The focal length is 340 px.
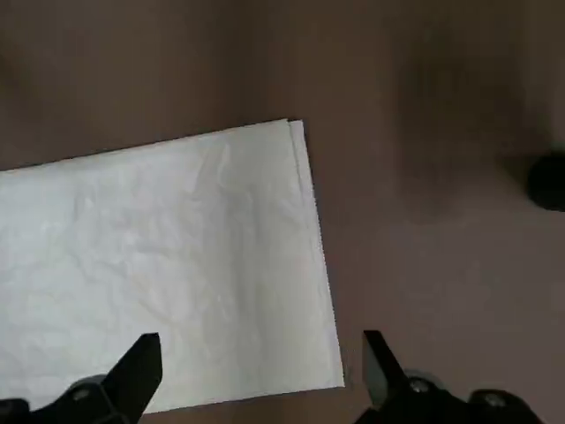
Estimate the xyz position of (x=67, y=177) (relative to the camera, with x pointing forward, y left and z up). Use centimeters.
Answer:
(55.1, 35.1, 5.8)

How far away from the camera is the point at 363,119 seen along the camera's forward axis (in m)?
0.540

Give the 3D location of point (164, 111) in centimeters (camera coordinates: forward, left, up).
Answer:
(56.1, 19.6, 16.8)

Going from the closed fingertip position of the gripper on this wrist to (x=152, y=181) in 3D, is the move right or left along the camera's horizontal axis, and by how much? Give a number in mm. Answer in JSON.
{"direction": "left", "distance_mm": 204}

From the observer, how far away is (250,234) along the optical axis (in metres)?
0.559

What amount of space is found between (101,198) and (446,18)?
611 mm

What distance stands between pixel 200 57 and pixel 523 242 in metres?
0.603

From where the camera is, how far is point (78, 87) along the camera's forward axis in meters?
0.554

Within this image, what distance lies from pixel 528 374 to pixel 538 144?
38.3 centimetres

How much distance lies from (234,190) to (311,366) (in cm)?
32.4

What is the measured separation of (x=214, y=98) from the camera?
55.6cm

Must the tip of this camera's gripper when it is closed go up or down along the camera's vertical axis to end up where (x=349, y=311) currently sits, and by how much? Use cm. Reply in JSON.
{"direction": "down", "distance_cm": 10.9}

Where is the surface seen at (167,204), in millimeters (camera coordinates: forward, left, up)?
(555, 189, 15)

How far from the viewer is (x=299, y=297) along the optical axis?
0.567 m

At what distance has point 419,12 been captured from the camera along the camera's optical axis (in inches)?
20.44

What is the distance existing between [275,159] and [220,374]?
374 mm

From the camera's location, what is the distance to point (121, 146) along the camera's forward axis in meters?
0.570

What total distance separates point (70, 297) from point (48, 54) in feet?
1.312

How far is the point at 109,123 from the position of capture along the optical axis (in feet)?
1.846

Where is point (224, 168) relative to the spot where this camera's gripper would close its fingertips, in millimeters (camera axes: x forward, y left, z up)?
(393, 86, 127)

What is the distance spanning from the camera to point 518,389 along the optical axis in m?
0.574

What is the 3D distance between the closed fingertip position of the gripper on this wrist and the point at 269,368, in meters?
0.470
